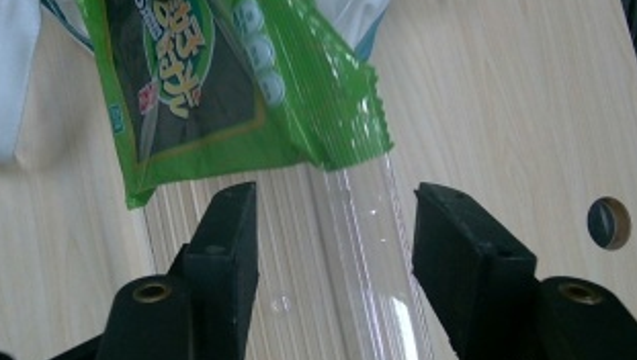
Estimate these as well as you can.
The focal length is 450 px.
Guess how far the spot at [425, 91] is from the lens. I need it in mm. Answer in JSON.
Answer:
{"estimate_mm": 387}
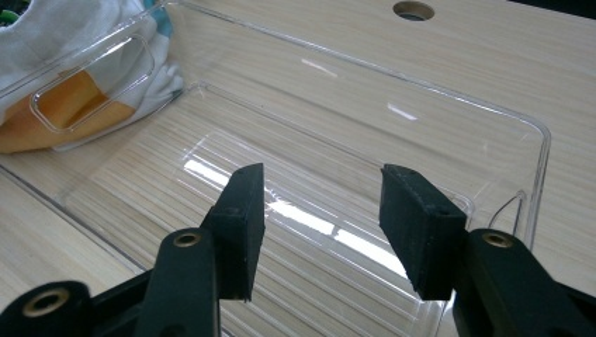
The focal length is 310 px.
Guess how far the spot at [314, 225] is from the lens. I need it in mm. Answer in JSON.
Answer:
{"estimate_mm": 201}
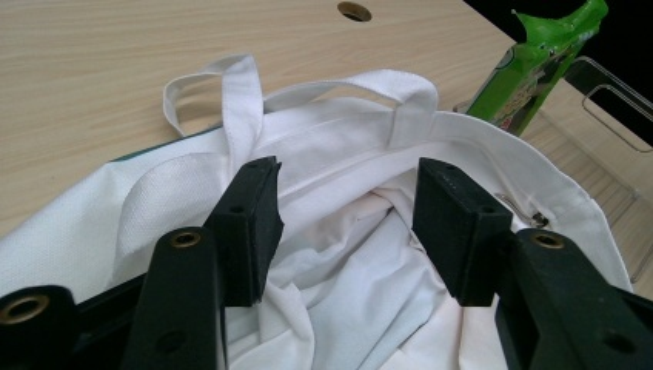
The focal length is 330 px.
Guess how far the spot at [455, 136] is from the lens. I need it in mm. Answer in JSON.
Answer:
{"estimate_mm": 207}
